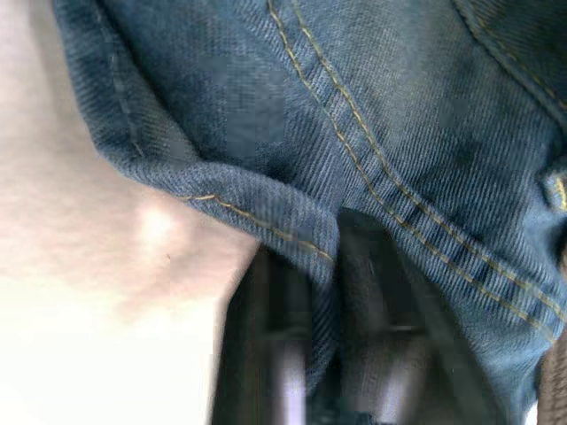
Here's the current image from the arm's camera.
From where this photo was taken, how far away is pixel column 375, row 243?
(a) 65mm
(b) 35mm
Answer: (a) 65mm
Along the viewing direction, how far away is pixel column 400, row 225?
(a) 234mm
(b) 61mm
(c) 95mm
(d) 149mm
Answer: (c) 95mm
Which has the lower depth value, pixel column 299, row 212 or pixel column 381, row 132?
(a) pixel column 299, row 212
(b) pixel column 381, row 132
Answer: (a) pixel column 299, row 212
